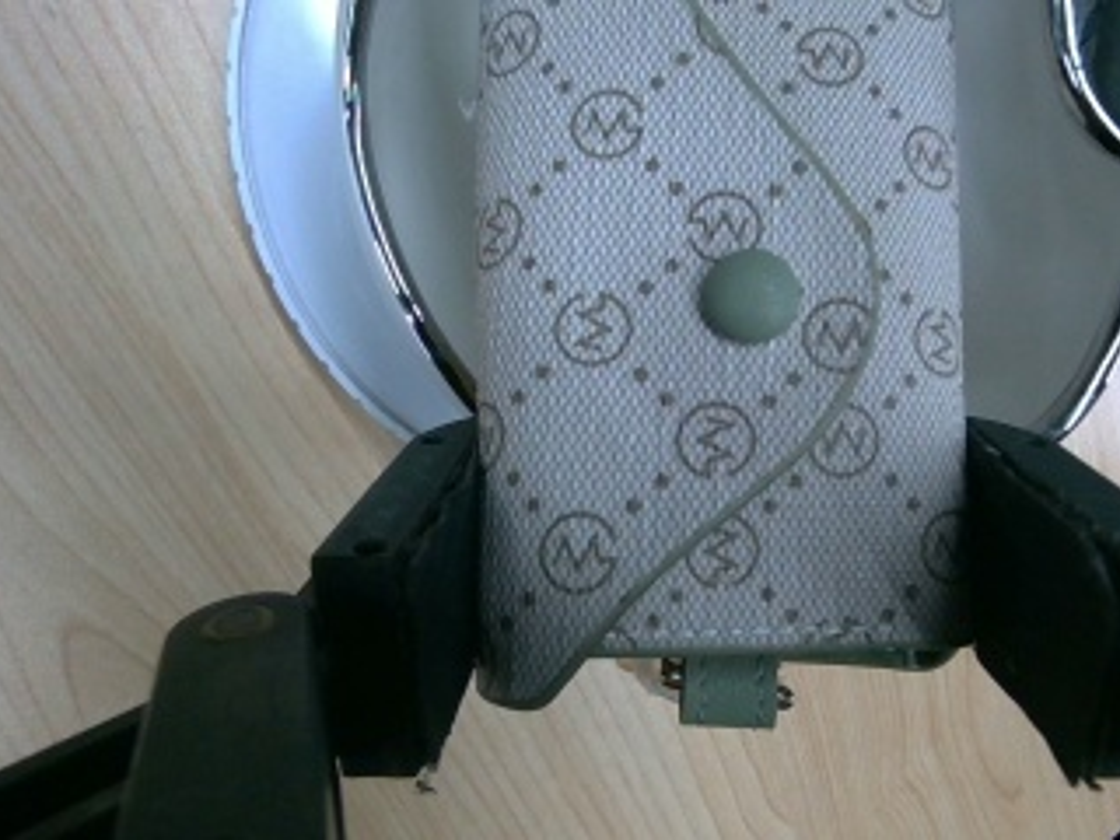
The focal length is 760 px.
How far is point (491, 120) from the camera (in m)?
0.085
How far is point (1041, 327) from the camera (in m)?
0.125
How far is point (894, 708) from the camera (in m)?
0.262
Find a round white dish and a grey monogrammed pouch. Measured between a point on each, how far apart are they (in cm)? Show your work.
Round white dish: at (295, 264), depth ≈ 15.2 cm
Grey monogrammed pouch: at (715, 334), depth ≈ 8.4 cm
Offset in the image plane ≈ 8.2 cm
Depth offset = 15.2 − 8.4 = 6.8 cm
Distance = √(offset in the image plane² + depth offset²) = √(8.2² + 6.8²) = 10.7 cm
